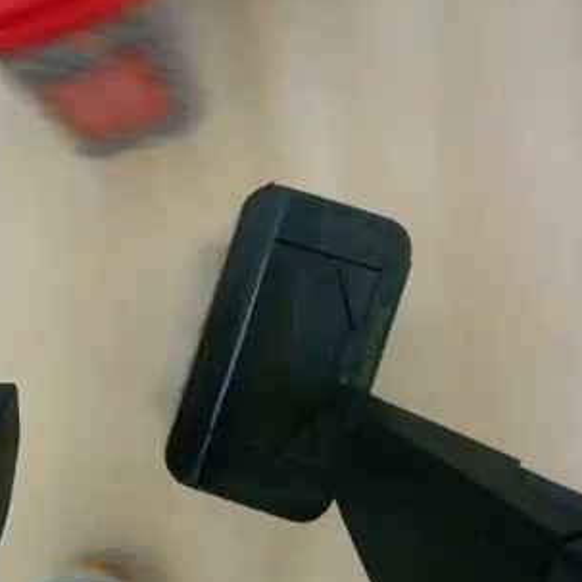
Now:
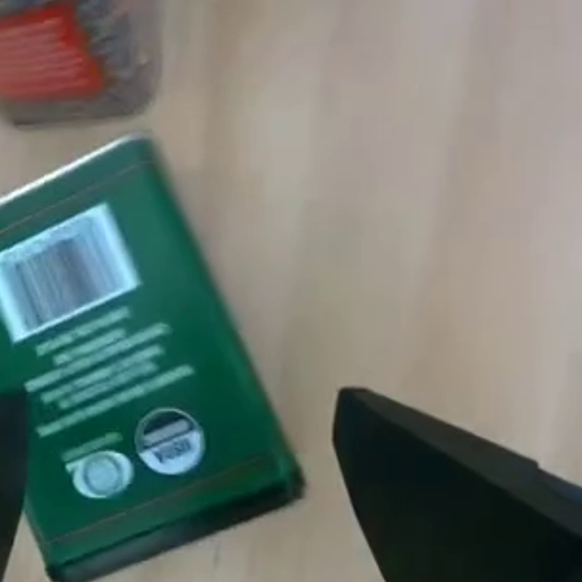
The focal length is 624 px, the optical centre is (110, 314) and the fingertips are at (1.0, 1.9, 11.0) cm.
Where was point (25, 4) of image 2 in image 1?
[110, 55]
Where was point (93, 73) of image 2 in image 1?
[159, 102]
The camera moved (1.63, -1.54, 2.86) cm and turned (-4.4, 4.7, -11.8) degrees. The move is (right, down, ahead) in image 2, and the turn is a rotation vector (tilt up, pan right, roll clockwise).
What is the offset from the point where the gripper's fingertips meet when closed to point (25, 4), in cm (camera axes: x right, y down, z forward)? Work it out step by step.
In image 1: (110, 55)
Lens distortion: small
With the camera's turn undone = (110, 55) rotated by (4.4, -4.7, 11.8) degrees = (118, -2)
Shift in x = 118 - 25 = 93 px
Pixels from centre = 118 - 110 = 8 px
Depth = (focal length * move right - pixels from centre * move ahead) / shift = (624 * 1.63 - 8 * 2.86) / 93 = (1017.12 - 22.88) / 93 = 994.24 / 93 = 10.7 cm
Right of the camera = (x - centre x) * depth / focal length = (25 - 110) * 10.7 / 624 = -1.5 cm
Down from the camera = (y - centre y) * depth / focal length = (4 - 314) * 10.7 / 624 = -5.3 cm
From the fingertips = (right, down, depth) - fingertips = (-1.5, -5.3, 10.7) - (1.0, 1.9, 11.0) = (-2.5, -7.2, -0.3) cm
Between the fingers? no
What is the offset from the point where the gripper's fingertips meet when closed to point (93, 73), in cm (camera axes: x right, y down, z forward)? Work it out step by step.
In image 1: (159, 102)
Lens distortion: small
With the camera's turn undone = (159, 102) rotated by (4.4, -4.7, 11.8) degrees = (157, 59)
Shift in x = 157 - 93 = 64 px
Pixels from centre = 157 - 110 = 47 px
Depth = (focal length * move right - pixels from centre * move ahead) / shift = (624 * 1.63 - 47 * 2.86) / 64 = (1017.12 - 134.42) / 64 = 882.7 / 64 = 13.8 cm
Right of the camera = (x - centre x) * depth / focal length = (93 - 110) * 13.8 / 624 = -0.4 cm
Down from the camera = (y - centre y) * depth / focal length = (73 - 314) * 13.8 / 624 = -5.3 cm
From the fingertips = (right, down, depth) - fingertips = (-0.4, -5.3, 13.8) - (1.0, 1.9, 11.0) = (-1.4, -7.2, 2.8) cm
Between the fingers? no
